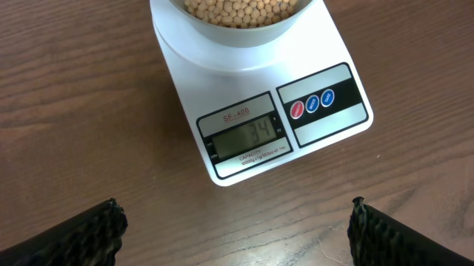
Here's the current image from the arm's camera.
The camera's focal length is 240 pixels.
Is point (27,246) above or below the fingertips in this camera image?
below
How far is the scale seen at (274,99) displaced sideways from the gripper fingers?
right by 1.2 inches
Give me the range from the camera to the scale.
8.1 inches
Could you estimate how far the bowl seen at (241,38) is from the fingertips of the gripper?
5.0 inches
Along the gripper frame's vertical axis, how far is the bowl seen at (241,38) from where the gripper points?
up by 2.3 inches
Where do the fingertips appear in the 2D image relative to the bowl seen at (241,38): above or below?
below
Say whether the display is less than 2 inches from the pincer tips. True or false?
false
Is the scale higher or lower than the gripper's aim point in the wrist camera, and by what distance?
up by 0.3 inches
